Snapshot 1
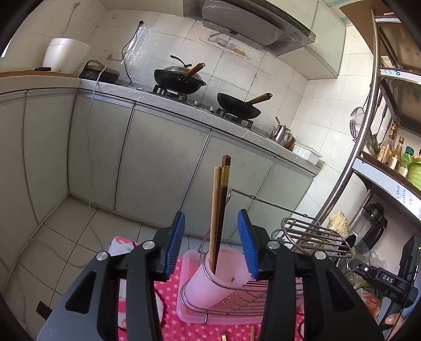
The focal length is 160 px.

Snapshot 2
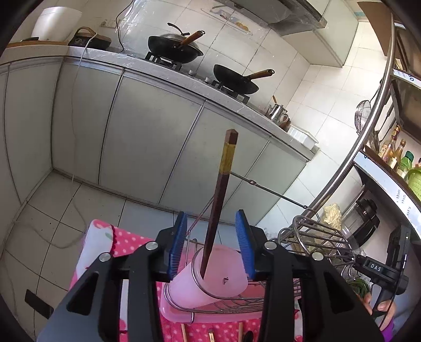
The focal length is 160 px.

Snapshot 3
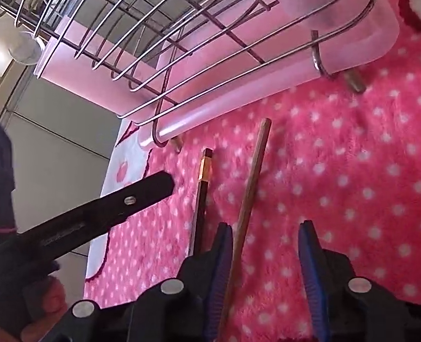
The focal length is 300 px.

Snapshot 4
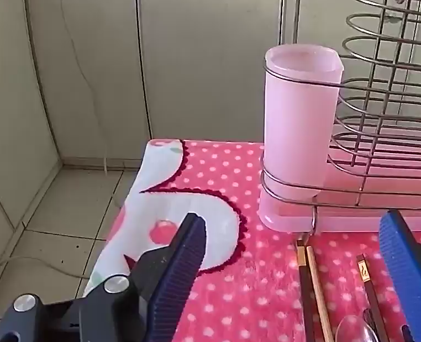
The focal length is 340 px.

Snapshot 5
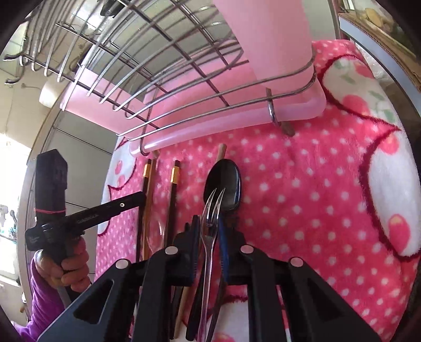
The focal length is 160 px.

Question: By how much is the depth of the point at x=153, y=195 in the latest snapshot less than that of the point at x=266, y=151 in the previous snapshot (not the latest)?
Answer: 7.5 cm

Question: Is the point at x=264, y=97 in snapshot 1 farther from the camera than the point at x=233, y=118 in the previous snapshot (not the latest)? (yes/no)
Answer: no

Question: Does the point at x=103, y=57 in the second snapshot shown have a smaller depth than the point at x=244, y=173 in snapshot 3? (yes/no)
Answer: no

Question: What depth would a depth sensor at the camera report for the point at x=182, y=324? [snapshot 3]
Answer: around 6.9 cm

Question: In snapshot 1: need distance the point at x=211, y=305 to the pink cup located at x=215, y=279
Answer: around 10.0 cm

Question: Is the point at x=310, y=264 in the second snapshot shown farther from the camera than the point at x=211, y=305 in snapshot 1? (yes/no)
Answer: no

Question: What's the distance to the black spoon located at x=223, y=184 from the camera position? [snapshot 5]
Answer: around 14.7 cm

